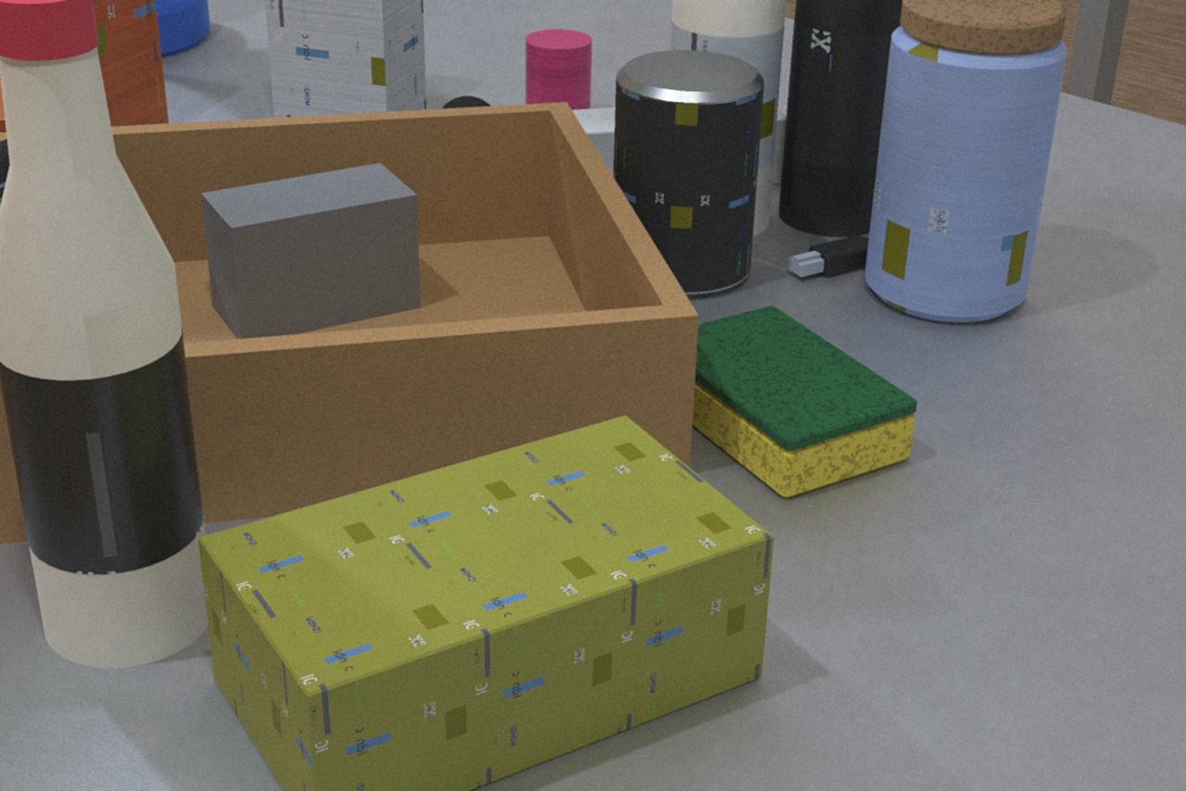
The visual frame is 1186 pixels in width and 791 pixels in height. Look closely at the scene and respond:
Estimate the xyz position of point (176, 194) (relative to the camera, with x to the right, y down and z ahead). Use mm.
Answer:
(-214, -103, 846)

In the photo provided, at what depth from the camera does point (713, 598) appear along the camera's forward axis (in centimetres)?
54.7

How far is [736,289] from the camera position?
2.807 ft

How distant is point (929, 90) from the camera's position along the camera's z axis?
77.3 cm

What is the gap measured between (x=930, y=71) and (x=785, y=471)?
0.22 m

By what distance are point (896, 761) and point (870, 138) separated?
439mm

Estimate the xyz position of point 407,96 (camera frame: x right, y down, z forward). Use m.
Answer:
(-0.119, -0.191, 1.053)

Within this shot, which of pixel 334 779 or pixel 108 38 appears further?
pixel 108 38

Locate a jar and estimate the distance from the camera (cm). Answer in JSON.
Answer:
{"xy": [965, 155], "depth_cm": 77.8}

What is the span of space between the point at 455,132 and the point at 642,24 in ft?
1.46

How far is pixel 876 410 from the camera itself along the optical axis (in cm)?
68.7

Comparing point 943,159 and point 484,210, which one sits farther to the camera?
point 484,210

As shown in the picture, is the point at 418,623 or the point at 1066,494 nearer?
the point at 418,623

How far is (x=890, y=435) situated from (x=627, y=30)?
0.64 metres

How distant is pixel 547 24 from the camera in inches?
49.63

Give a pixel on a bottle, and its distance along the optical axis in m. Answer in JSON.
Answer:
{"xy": [92, 361], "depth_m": 0.518}

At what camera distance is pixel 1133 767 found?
1.778ft

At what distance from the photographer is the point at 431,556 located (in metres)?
0.53

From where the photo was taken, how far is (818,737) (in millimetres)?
552
